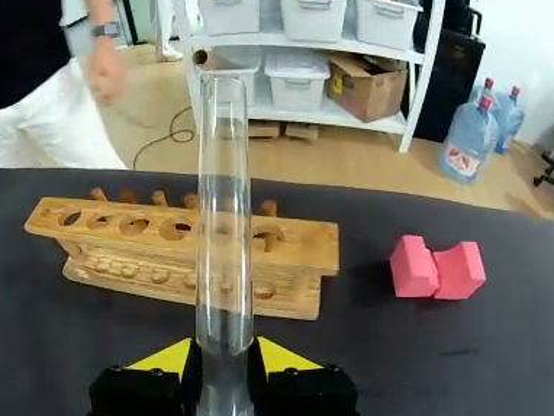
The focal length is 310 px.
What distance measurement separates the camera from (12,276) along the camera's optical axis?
0.239m

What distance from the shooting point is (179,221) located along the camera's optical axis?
19.7 cm

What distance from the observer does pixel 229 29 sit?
3.920 feet

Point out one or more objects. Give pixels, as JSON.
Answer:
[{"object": "clear glass test tube", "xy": [225, 183]}, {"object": "holed wooden rack", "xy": [138, 260]}]

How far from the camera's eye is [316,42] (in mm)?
1188

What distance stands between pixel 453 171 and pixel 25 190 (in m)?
1.767

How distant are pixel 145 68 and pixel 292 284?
2.782 meters

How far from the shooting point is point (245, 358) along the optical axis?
9.4cm

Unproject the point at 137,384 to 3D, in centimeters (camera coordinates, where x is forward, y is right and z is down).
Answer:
(6.5, -3.6, 4.7)

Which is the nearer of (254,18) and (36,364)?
(36,364)

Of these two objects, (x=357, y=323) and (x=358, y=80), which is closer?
(x=357, y=323)

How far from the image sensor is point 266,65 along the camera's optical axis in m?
1.394

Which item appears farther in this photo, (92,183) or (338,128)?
(338,128)

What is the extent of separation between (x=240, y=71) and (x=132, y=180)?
47.31 inches

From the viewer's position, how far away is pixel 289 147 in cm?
160.3

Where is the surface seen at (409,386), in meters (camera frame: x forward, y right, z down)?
(0.201, 0.113, 0.140)

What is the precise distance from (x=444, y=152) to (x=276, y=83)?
3.244 feet

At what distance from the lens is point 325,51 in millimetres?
1448
